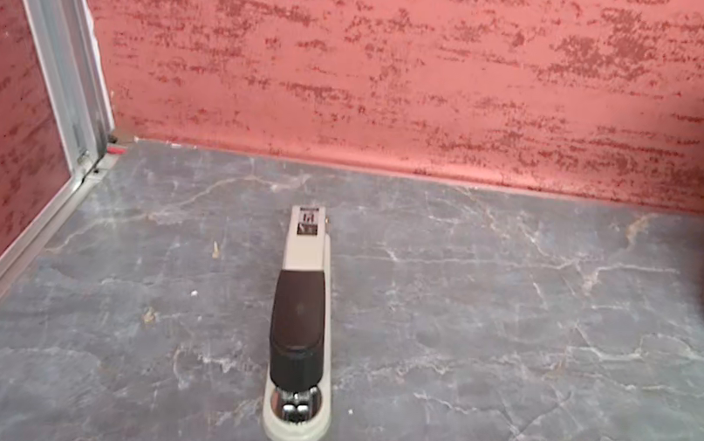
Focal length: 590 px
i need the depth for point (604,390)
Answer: Around 346 mm.
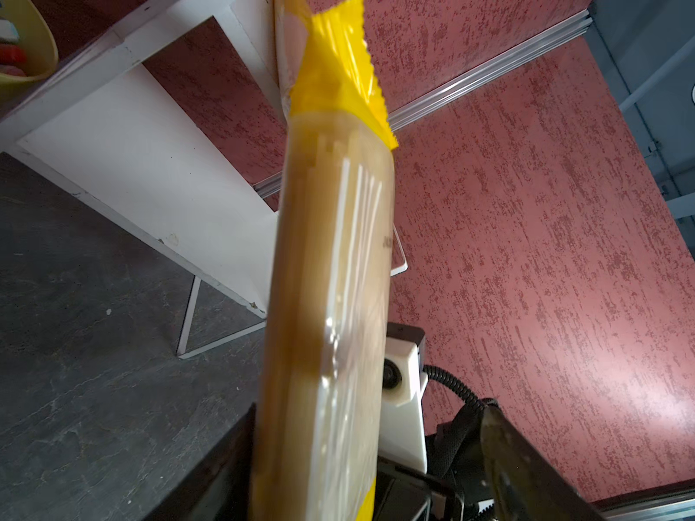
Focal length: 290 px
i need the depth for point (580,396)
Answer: Around 655 mm.
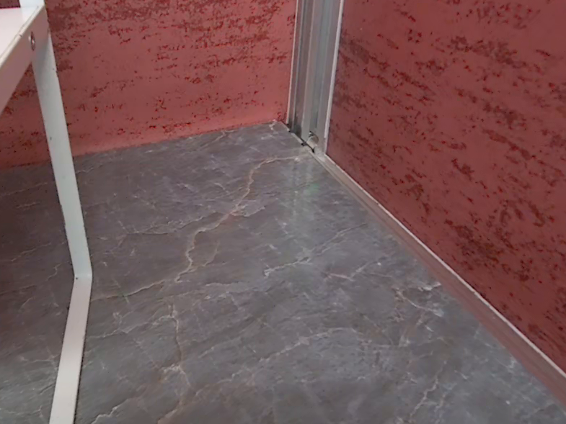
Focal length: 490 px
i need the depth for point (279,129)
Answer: Around 486 mm.
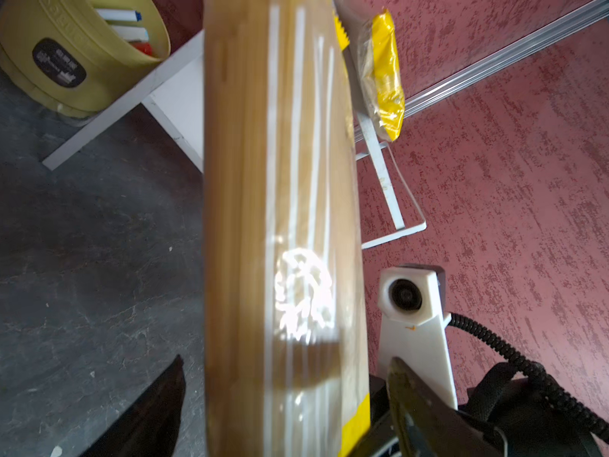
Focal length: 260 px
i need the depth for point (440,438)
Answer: Around 66 mm.
